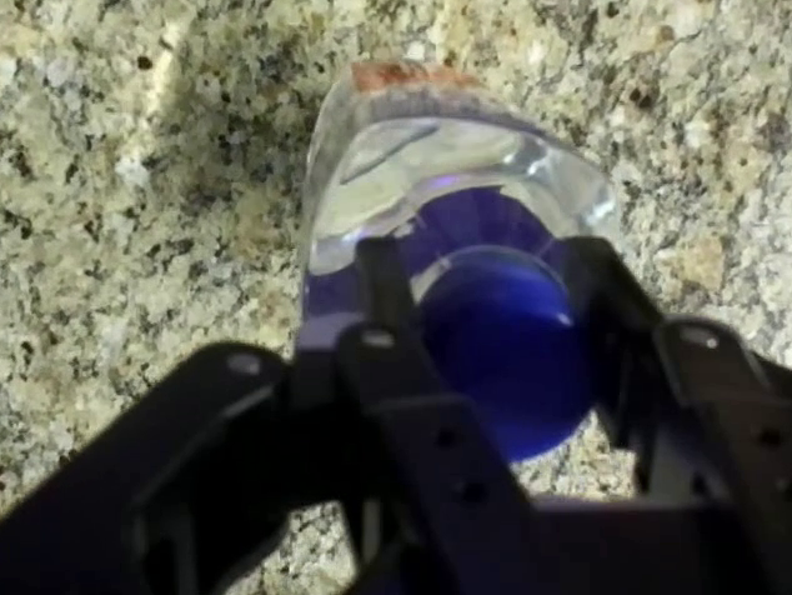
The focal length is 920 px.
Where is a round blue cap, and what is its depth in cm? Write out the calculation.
Pixel: (500, 335)
Edge pixels: (451, 267), (577, 426)
Apparent size = sqrt((577 - 451)**2 + (426 - 267)**2) = 203 px
Real size ~ 3.4 cm
Depth = focal length * real size / apparent size = 920 * 3.4 / 203 = 15.4 cm
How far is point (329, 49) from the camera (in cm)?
33.9
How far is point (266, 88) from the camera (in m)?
0.340
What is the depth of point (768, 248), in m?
0.361
